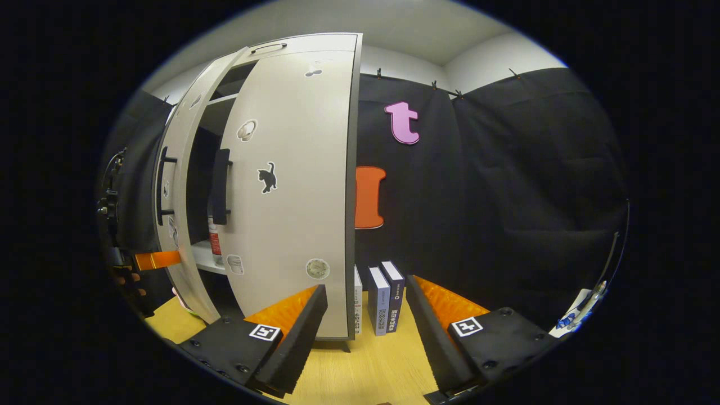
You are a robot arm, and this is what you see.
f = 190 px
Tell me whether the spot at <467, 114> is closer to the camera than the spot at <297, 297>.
nope

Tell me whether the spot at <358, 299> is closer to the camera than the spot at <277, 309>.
nope

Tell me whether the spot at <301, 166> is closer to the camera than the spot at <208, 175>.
yep

